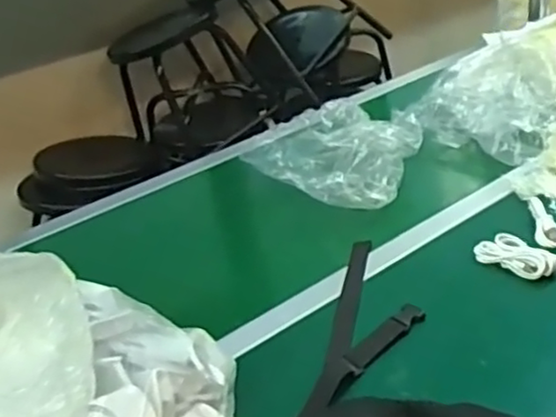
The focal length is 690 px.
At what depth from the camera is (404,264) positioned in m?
0.928

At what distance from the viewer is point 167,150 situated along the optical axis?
227.7 cm

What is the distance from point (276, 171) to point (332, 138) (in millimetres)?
136

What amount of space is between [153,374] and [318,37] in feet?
5.806

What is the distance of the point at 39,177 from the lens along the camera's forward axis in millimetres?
2017

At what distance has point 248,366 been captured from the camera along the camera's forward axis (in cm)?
78.4

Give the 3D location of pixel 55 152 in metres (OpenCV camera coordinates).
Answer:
(-0.632, -0.161, 2.045)

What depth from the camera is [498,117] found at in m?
1.187

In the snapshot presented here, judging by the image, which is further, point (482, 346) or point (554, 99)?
point (554, 99)

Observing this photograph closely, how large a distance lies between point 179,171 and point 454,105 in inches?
20.05

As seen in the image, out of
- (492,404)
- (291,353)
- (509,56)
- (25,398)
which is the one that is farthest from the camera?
(509,56)

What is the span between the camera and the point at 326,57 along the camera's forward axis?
7.044 feet

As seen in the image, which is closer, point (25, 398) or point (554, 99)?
point (25, 398)

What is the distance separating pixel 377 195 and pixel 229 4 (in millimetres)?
1149

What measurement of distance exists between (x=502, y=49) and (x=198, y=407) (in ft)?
3.118

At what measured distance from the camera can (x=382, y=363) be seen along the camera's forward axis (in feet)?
2.488

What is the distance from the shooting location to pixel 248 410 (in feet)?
2.418

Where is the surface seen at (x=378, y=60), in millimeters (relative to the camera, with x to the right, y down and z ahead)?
(336, -496, 2283)

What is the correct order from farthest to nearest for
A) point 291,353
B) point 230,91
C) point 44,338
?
1. point 230,91
2. point 291,353
3. point 44,338

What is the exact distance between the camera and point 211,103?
225.3cm

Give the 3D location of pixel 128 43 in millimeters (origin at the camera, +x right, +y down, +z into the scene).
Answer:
(-452, -502, 2155)

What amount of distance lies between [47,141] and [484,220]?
1.400 meters

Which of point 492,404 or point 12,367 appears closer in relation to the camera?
point 12,367
